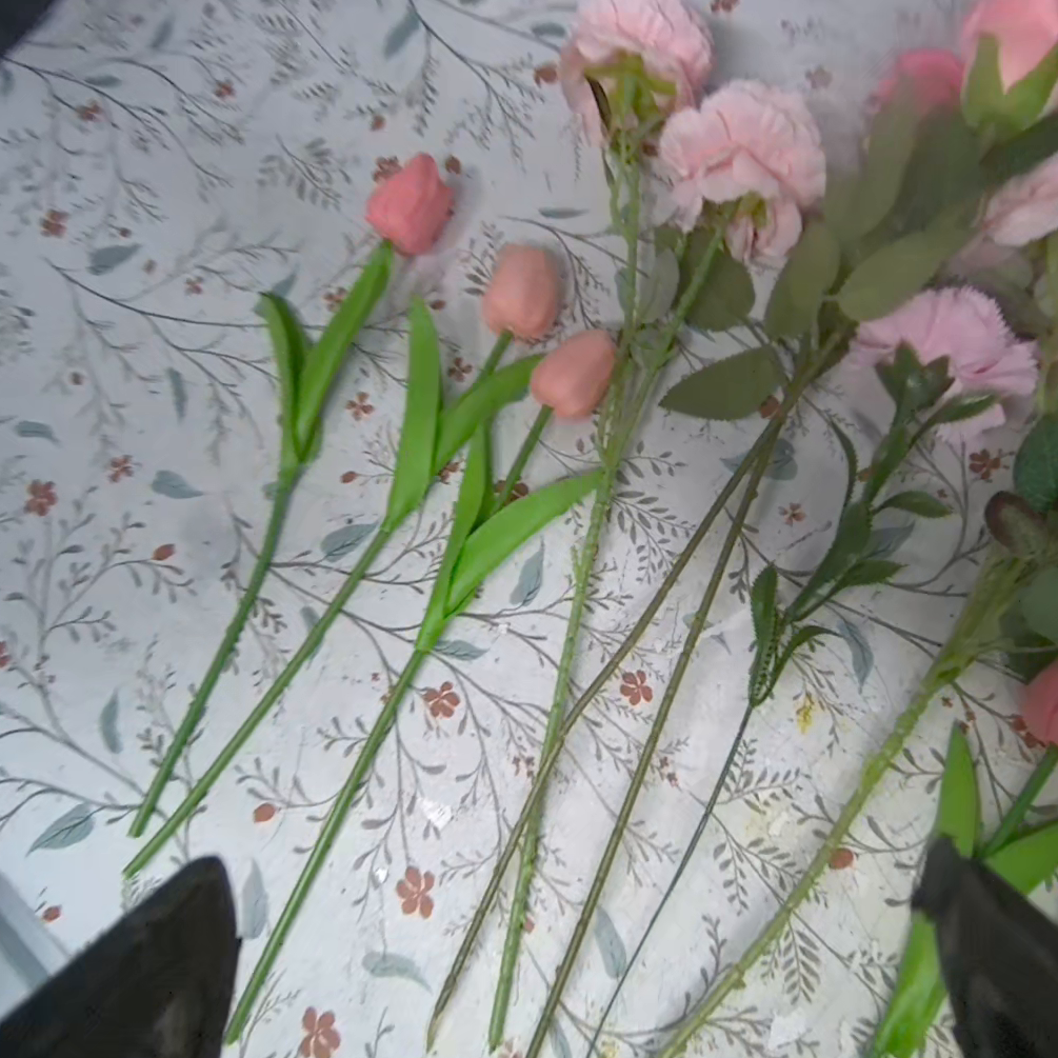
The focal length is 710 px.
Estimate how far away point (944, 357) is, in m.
0.29
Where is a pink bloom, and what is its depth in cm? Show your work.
Pixel: (740, 152)
Edge pixels: (667, 122), (814, 202)
Size in the image = sqrt((814 - 667)^2 + (202 - 122)^2) = 167 px
Real size: about 7.6 cm
Distance = focal length * real size / size in the image = 710 * 7.6 / 167 = 32.3 cm
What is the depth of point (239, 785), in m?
0.32
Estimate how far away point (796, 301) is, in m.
0.33
